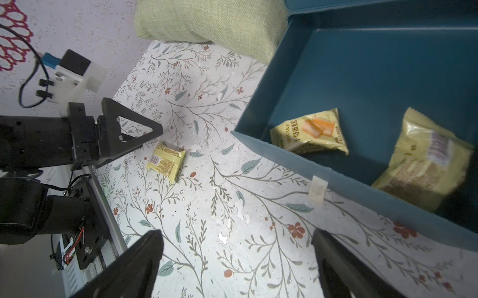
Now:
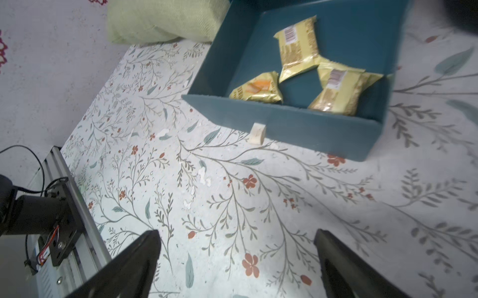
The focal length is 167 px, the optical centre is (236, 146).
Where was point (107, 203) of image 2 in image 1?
[133, 213]
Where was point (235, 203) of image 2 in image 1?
[279, 250]
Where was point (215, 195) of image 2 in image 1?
[255, 235]
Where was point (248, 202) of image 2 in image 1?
[295, 254]
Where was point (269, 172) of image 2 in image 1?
[320, 225]
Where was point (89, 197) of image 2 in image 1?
[114, 201]
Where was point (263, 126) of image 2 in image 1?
[324, 183]
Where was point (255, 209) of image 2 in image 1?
[302, 263]
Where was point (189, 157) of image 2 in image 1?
[224, 184]
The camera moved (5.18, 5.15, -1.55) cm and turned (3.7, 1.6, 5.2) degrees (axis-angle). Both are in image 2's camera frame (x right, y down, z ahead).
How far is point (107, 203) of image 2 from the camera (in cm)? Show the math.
Match in image 1: (133, 213)
Lens distortion: small
With the camera's turn undone = (133, 213) rotated by (-3.7, -1.6, -5.2) degrees = (130, 237)
Shift in y = 237 - 203 = 34 px
Pixels from centre = 237 - 146 = 91 px
Depth = (focal length * move down - pixels from centre * move ahead) / shift = (167 * 5.15 - 91 * (-1.55)) / 34 = (860.05 - (-141.05)) / 34 = 1001.1 / 34 = 29.4 cm
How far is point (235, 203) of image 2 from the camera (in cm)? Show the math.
Match in image 1: (279, 250)
Lens distortion: small, but non-square pixels can throw off triangulation
Depth by eye: about 18.8 cm
